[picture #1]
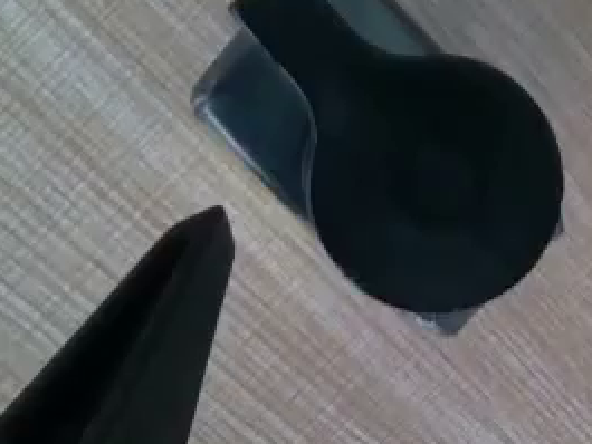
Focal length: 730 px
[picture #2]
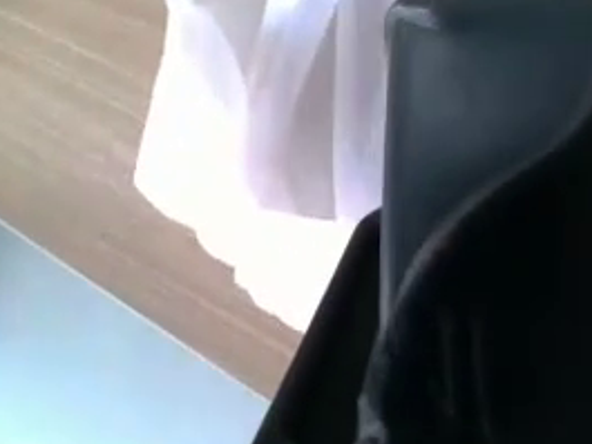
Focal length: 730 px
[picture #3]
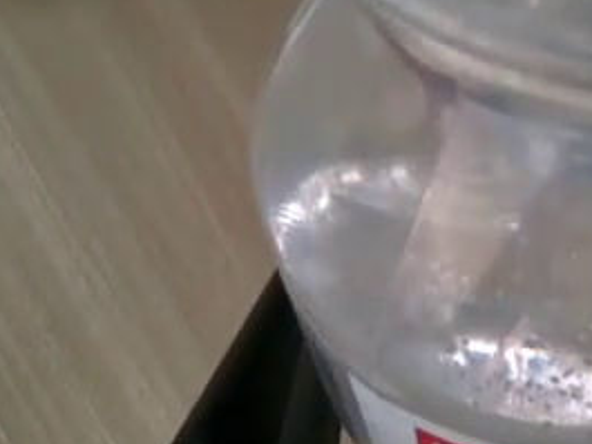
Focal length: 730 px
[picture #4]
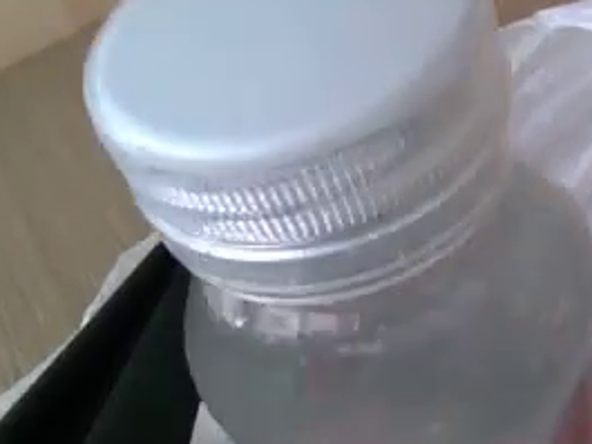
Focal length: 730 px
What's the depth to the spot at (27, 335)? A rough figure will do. Approximately 33 cm.
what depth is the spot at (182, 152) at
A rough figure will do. Approximately 7 cm.
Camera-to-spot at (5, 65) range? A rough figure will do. Approximately 49 cm.
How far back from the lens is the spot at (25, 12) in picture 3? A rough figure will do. Approximately 46 cm.
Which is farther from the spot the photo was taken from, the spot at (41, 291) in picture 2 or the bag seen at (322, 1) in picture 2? The spot at (41, 291) in picture 2.
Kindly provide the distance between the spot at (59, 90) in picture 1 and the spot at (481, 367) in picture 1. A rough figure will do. Approximately 15 cm.
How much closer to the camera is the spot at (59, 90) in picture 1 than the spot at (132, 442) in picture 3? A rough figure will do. 16 cm.
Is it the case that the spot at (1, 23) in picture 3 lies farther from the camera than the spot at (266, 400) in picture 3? Yep.
